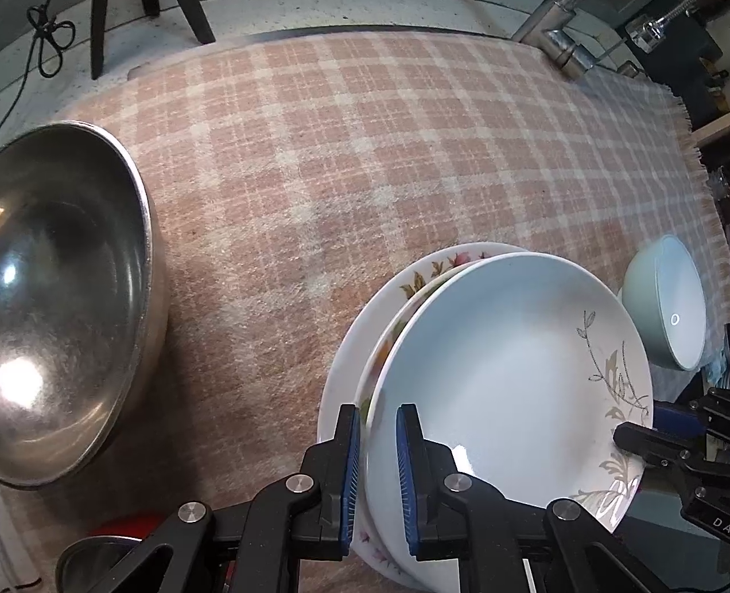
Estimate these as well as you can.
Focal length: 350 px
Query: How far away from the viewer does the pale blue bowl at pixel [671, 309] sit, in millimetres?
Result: That's 223 millimetres.
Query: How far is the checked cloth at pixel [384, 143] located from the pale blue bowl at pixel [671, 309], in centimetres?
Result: Around 27.8 centimetres.
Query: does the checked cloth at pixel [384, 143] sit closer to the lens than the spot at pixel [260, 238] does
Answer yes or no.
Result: No.
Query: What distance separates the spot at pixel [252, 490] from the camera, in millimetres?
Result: 154 millimetres.
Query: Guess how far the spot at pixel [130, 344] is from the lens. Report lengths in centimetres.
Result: It's roughly 14.7 centimetres from the lens.
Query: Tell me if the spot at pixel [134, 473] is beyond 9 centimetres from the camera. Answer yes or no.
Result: Yes.
